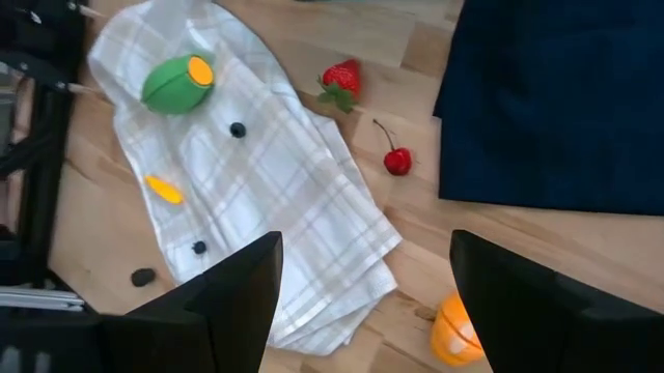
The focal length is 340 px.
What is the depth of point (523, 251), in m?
0.249
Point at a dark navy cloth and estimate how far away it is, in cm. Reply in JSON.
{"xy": [550, 105], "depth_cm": 22.8}
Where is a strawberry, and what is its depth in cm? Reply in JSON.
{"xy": [339, 83], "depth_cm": 27.2}
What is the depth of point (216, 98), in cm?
33.4
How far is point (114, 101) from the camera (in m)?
0.406
